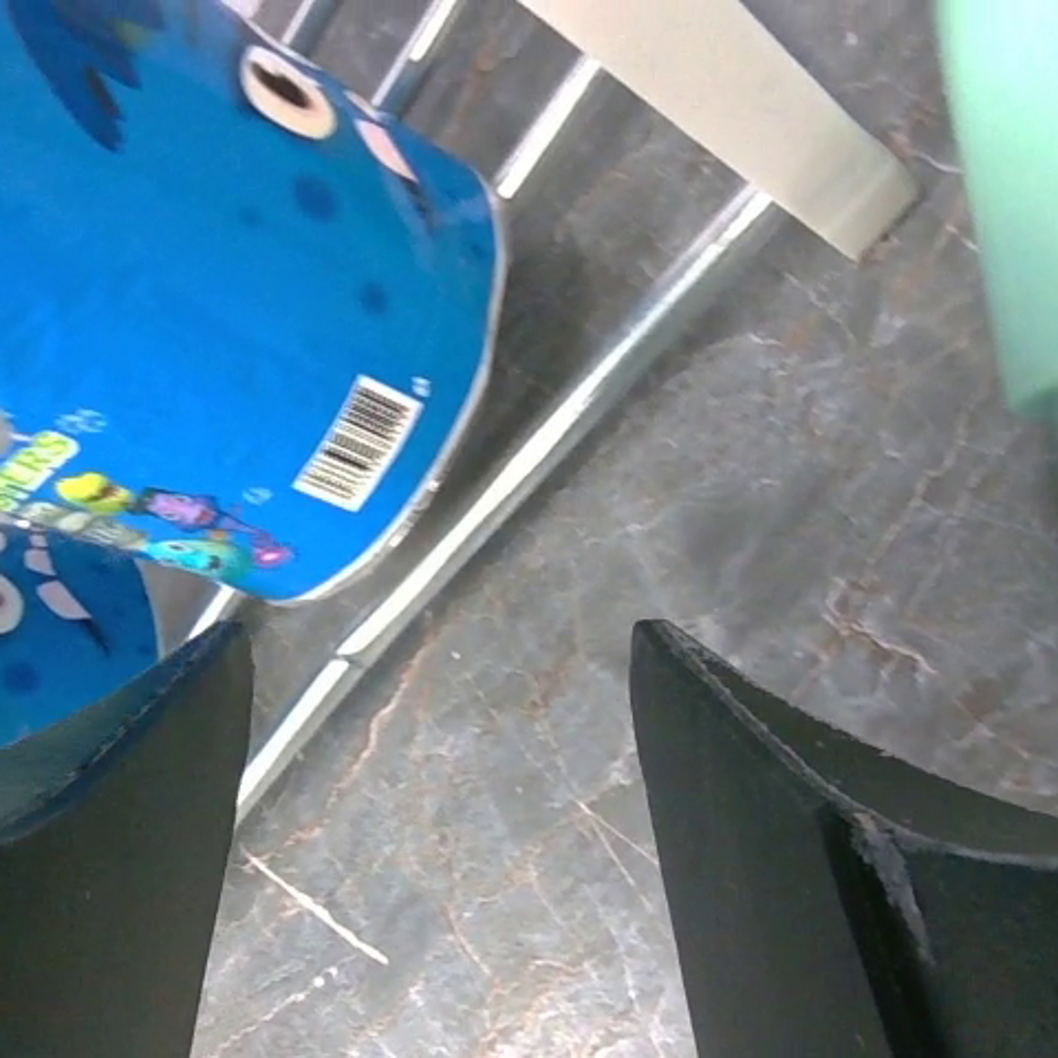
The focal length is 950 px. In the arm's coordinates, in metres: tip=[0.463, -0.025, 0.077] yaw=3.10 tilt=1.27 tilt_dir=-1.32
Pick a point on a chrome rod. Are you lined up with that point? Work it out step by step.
Chrome rod: at (724, 252)
Going straight down, the gripper lands at: (663, 676)
Offset right in the image ≈ 0.028 m
Offset up in the image ≈ 0.081 m
Image right, in the arm's axes = (cos(yaw), sin(yaw)) = (cos(3.10), sin(3.10)) = (-0.999, 0.042)
Image up, in the arm's axes = (-sin(yaw), cos(yaw)) = (-0.042, -0.999)
Move = offset right × image right + offset up × image up = 0.028 × (-0.999, 0.042) + 0.081 × (-0.042, -0.999) = (-0.031, -0.080) m
Goal = tip + move = (0.463, -0.025) + (-0.031, -0.080) = (0.432, -0.105) m
Length of the move = √((-0.031)² + (-0.080)²) = 0.086 m
Lined up (within 0.02 m)? 0.086 ≥ 0.02, so no
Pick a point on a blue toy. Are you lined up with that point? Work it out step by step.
Blue toy: at (164, 347)
Going straight down, the gripper lands at: (663, 676)
Offset right in the image ≈ -0.026 m
Offset up in the image ≈ 0.046 m
Image right, in the arm's axes = (cos(yaw), sin(yaw)) = (cos(3.10), sin(3.10)) = (-0.999, 0.042)
Image up, in the arm's axes = (-sin(yaw), cos(yaw)) = (-0.042, -0.999)
Move = offset right × image right + offset up × image up = -0.026 × (-0.999, 0.042) + 0.046 × (-0.042, -0.999) = (0.024, -0.047) m
Goal = tip + move = (0.463, -0.025) + (0.024, -0.047) = (0.487, -0.072) m
Length of the move = √(0.024² + (-0.047)²) = 0.053 m
Lined up (within 0.02 m)? 0.053 ≥ 0.02, so no
